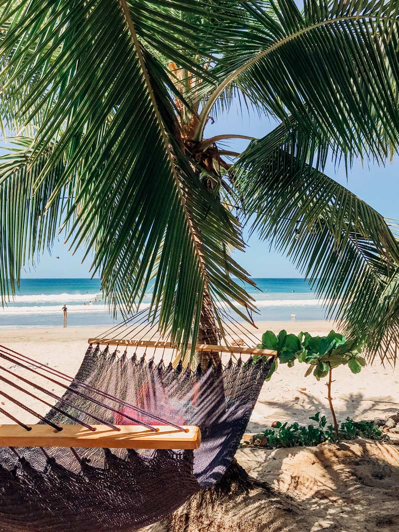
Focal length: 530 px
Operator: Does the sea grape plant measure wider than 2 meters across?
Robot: no
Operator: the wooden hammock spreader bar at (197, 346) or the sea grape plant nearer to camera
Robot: the wooden hammock spreader bar
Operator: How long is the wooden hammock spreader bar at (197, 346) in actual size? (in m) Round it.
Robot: 1.3 meters
